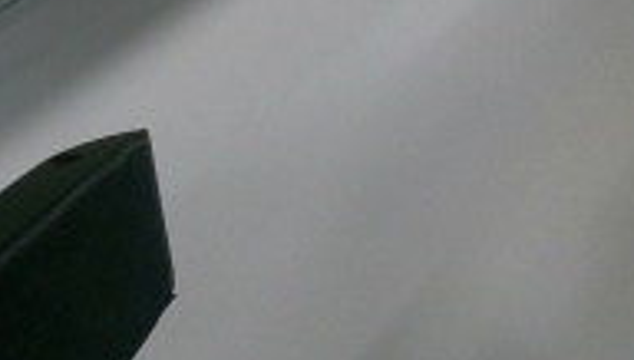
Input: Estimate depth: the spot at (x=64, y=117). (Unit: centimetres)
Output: Maybe 19.3 cm.
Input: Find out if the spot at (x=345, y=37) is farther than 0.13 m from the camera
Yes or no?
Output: yes
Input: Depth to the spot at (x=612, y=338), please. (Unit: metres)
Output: Looks like 0.132 m.
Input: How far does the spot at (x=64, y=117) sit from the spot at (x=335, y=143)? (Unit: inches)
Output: approx 2.8 in
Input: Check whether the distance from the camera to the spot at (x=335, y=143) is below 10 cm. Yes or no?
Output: no
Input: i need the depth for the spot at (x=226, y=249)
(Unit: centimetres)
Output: 16.1 cm or so.
